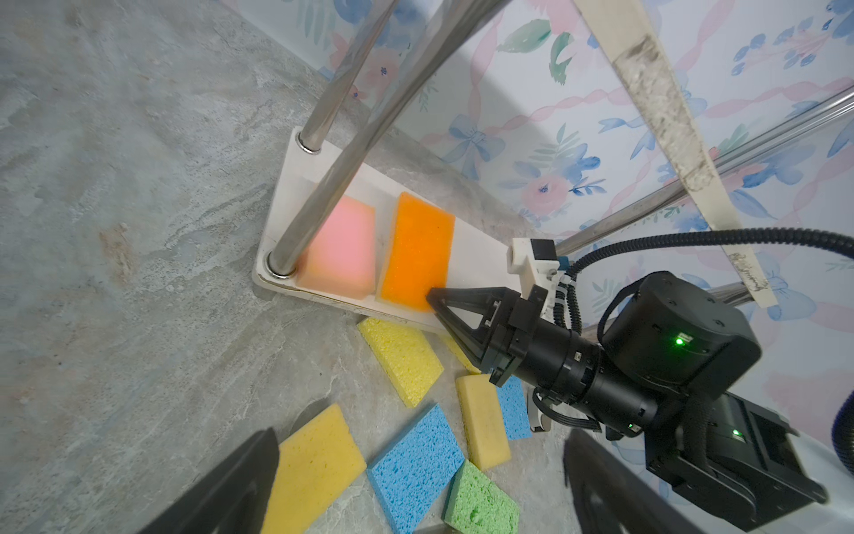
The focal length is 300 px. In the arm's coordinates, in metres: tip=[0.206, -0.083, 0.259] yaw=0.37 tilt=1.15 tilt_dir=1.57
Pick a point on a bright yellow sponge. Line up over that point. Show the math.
Bright yellow sponge: at (398, 343)
Going straight down, the gripper lands at: (241, 459)
Error right in the picture ≈ 0.149 m
Error up in the picture ≈ 0.124 m
Picture right, in the arm's axes = (cos(yaw), sin(yaw)) = (cos(0.37), sin(0.37)) = (0.932, 0.362)
Picture up, in the arm's axes = (-sin(yaw), cos(yaw)) = (-0.362, 0.932)
Move = error right × picture right + error up × picture up = 0.149 × (0.932, 0.362) + 0.124 × (-0.362, 0.932) = (0.094, 0.170) m
New position = tip + move = (0.206, -0.083) + (0.094, 0.170) = (0.300, 0.087) m
Length of the move = √(0.094² + 0.170²) = 0.194 m
Lined up before moving (within 0.02 m)? 0.194 ≥ 0.02, so no
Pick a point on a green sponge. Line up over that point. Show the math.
Green sponge: at (481, 510)
Going straight down, the gripper lands at: (241, 459)
Error right in the picture ≈ 0.285 m
Error up in the picture ≈ -0.050 m
Picture right, in the arm's axes = (cos(yaw), sin(yaw)) = (cos(0.37), sin(0.37)) = (0.932, 0.362)
Picture up, in the arm's axes = (-sin(yaw), cos(yaw)) = (-0.362, 0.932)
Move = error right × picture right + error up × picture up = 0.285 × (0.932, 0.362) + (-0.050) × (-0.362, 0.932) = (0.284, 0.057) m
New position = tip + move = (0.206, -0.083) + (0.284, 0.057) = (0.490, -0.026) m
Length of the move = √(0.284² + 0.057²) = 0.290 m
Lined up before moving (within 0.02 m)? 0.290 ≥ 0.02, so no
